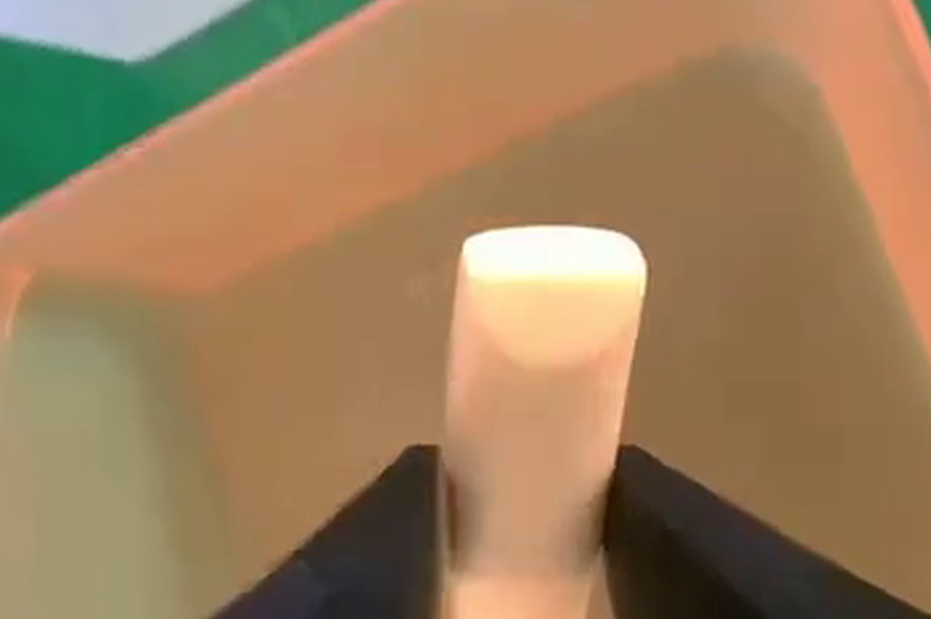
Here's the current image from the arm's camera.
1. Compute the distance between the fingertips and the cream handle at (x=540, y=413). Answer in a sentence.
The Euclidean distance from the gripper fingertips to the cream handle at (x=540, y=413) is 2.1 centimeters.
